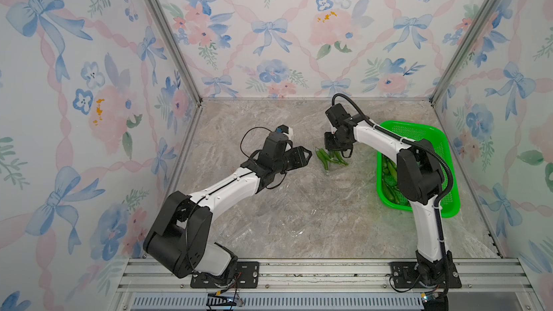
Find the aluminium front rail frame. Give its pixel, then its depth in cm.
(275, 275), 77.4 cm
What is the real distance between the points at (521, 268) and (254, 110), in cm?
112.8
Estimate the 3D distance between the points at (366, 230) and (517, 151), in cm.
54.1
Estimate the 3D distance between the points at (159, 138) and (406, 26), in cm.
105.8
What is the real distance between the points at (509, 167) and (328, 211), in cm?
62.0
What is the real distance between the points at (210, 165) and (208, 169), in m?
0.018
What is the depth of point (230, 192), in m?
0.534
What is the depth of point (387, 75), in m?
1.159
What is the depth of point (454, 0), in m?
0.896
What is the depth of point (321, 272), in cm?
77.5
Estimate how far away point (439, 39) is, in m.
1.020
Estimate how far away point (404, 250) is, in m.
0.808
